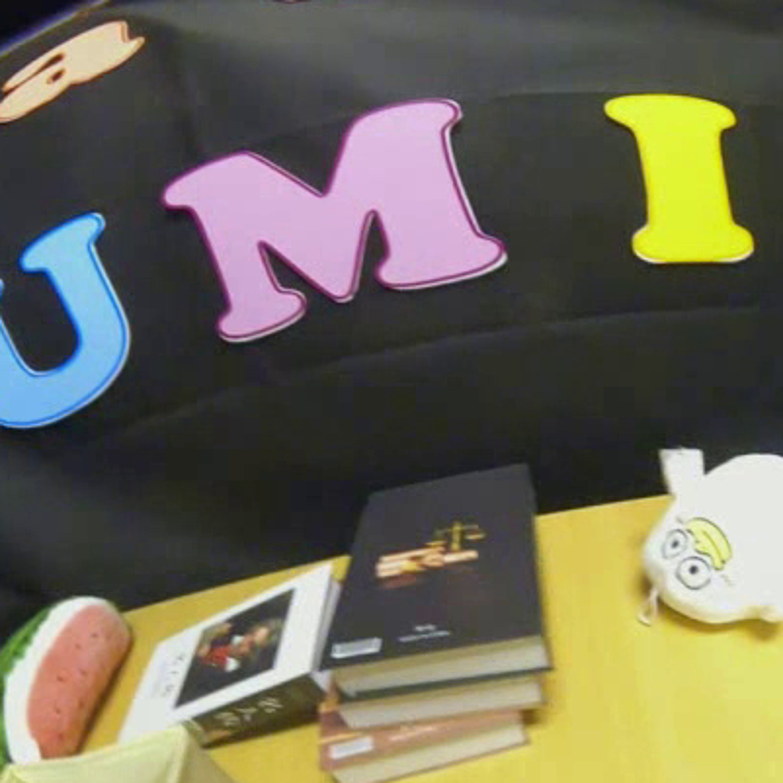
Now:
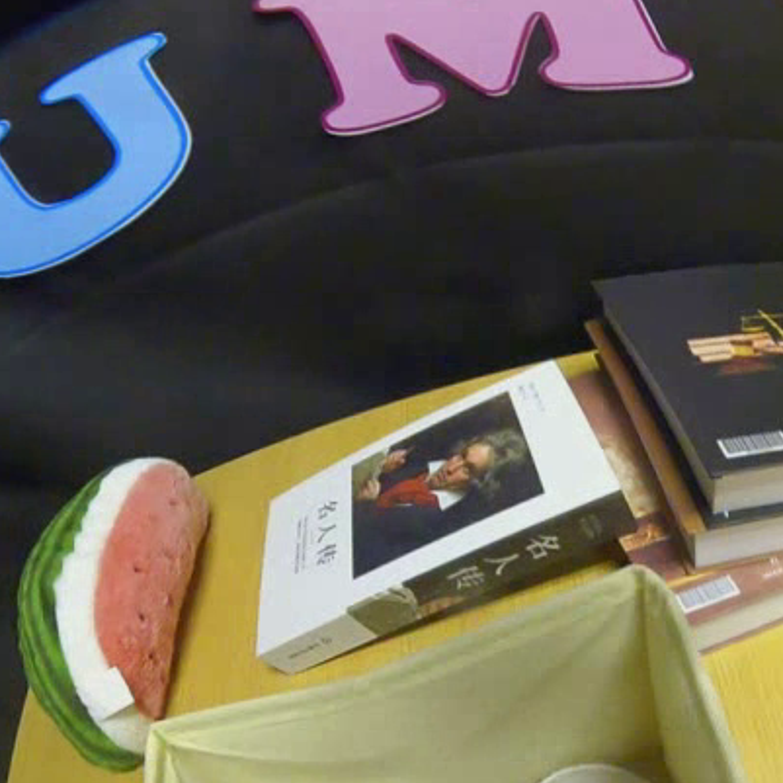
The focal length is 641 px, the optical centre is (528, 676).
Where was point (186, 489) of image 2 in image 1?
[110, 625]
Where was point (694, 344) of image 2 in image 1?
[383, 560]
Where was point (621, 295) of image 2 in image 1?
[377, 509]
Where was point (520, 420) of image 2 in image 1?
[289, 611]
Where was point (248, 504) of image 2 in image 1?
[152, 641]
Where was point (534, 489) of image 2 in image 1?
[270, 664]
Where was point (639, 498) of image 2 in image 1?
[324, 677]
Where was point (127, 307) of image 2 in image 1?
[92, 473]
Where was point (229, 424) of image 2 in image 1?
[162, 573]
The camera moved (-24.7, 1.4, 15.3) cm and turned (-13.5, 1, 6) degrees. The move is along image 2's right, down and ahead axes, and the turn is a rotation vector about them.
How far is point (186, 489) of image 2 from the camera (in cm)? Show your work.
Same point in image 1: (110, 625)
Lens distortion: too large to triangulate
Depth by eye ≈ 48.4 cm
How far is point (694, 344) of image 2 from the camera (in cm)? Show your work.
Same point in image 1: (383, 560)
Lens distortion: too large to triangulate
Depth by eye ≈ 33.3 cm
